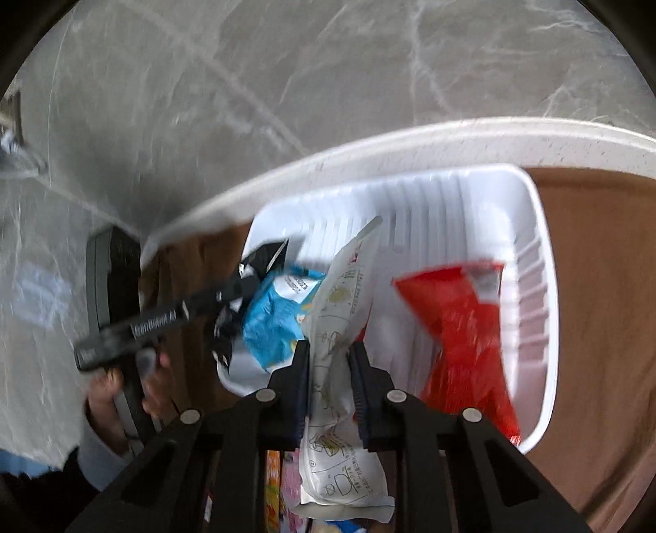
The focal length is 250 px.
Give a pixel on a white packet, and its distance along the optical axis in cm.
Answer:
(340, 340), 11.6 cm

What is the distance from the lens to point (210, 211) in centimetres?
32.7

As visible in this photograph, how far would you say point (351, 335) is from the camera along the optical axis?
0.119m

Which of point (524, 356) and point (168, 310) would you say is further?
point (168, 310)

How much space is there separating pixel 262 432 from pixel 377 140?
21.6 centimetres

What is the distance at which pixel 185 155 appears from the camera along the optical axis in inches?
8.99

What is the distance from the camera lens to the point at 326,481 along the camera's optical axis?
3.37 inches

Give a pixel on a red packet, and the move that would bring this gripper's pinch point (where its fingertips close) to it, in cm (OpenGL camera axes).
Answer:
(463,324), offset (7.3, 1.3, 0.6)

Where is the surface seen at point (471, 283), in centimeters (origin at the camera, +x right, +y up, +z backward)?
(8.5, -0.1, -13.3)

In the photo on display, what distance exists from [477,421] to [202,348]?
332 mm

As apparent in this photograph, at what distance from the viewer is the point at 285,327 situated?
20.5 centimetres

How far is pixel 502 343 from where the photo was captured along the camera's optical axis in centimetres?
14.2

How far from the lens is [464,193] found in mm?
183

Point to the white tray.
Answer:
(545, 287)

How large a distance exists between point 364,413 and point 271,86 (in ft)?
0.707

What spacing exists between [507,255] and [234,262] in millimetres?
321

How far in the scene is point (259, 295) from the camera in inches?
8.47

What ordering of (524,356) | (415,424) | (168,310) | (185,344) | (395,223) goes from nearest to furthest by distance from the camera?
(415,424)
(524,356)
(168,310)
(395,223)
(185,344)

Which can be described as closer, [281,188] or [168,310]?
[168,310]

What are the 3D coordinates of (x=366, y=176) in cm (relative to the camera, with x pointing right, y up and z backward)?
(3.5, 9.7, -21.8)

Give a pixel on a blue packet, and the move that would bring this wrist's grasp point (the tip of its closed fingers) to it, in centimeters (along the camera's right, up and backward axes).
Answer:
[273,320], offset (-4.8, 0.4, -7.8)
